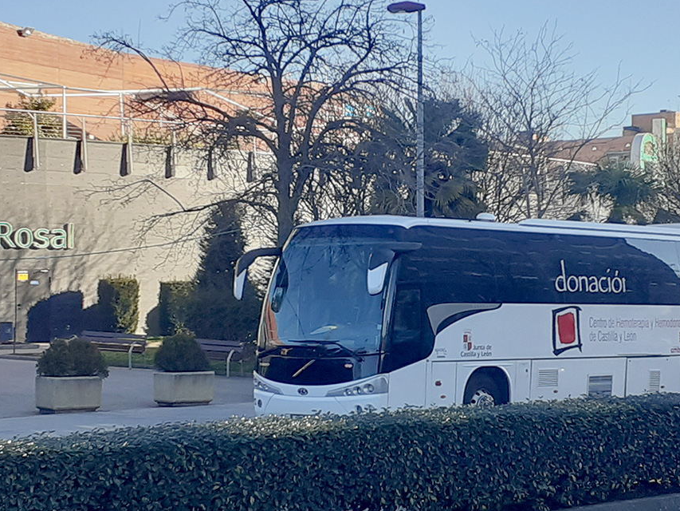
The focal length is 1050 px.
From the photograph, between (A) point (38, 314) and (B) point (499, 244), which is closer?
(B) point (499, 244)

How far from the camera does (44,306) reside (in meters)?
35.2

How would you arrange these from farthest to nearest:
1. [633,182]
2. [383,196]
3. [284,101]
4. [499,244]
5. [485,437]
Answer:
[633,182], [383,196], [284,101], [499,244], [485,437]

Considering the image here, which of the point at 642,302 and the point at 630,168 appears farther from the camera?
the point at 630,168

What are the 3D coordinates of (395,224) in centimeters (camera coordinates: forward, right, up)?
(1514, 81, 44)

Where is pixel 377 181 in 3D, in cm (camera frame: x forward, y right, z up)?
(2203, 79, 155)

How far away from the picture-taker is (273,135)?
976 inches

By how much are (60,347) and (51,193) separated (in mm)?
18554

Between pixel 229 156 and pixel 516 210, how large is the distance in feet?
30.3

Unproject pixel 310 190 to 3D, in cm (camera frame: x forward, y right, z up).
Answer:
(2298, -64, 142)

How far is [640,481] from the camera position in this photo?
10.4m

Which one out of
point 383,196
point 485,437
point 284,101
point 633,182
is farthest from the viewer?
point 633,182

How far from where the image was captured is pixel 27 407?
18536 mm

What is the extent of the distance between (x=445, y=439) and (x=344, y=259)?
624cm

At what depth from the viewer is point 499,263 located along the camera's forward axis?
16.1 meters

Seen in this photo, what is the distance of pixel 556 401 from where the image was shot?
417 inches

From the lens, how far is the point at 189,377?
19.0 m

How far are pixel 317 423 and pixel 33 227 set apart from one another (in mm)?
28192

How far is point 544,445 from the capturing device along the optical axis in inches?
374

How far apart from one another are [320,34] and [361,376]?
30.1 feet

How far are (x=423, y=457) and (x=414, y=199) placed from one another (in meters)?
17.4

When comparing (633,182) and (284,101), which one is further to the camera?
(633,182)

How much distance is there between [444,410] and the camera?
9.43 meters
